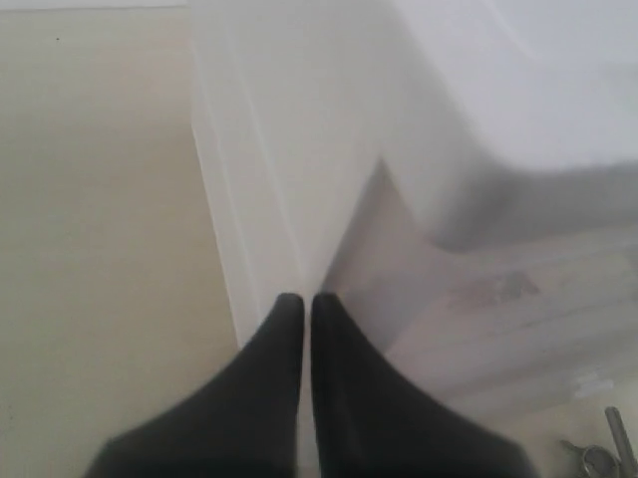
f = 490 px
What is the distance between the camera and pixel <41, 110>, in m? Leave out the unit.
0.378
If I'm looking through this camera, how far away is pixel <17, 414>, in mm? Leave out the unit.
250
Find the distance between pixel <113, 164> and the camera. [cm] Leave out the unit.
35.6
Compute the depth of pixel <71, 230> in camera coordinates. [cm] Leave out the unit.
31.9
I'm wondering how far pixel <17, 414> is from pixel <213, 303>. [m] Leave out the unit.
0.113
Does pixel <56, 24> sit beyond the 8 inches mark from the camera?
Yes
